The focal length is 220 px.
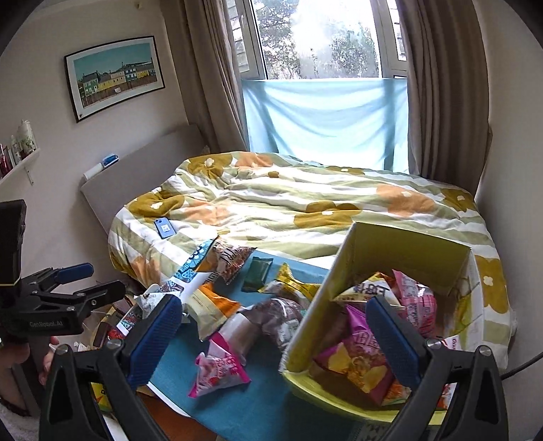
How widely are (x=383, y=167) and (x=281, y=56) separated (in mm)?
1087

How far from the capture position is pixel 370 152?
135.8cm

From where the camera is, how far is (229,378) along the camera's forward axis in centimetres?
27.1

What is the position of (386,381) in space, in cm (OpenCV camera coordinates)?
(15.1, 20.8, 19.5)

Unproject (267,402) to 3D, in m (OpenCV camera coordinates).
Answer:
(-0.007, 0.278, 0.247)

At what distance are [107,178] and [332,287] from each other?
1.33 metres

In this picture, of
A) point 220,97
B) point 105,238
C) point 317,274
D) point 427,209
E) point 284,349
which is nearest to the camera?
point 284,349

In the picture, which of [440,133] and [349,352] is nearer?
[349,352]

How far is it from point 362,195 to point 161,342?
0.99m

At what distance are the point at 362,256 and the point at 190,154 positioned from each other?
152.2 cm

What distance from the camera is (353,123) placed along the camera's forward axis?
129.1cm

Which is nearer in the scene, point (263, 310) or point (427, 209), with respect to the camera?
point (263, 310)

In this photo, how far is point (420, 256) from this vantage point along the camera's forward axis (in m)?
0.33

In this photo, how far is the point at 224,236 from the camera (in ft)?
3.01

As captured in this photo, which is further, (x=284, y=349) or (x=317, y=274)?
(x=317, y=274)

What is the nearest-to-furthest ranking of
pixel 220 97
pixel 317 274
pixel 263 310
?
pixel 263 310
pixel 317 274
pixel 220 97

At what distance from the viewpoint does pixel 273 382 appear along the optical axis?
27.6 centimetres

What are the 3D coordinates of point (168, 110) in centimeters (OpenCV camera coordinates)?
(-80.0, -86.7, 140.2)

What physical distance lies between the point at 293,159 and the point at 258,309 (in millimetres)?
1265

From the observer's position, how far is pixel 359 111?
1224 mm

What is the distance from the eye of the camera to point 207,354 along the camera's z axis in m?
0.33

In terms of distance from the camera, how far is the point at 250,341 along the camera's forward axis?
32.7 centimetres

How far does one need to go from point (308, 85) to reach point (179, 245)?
128.4cm
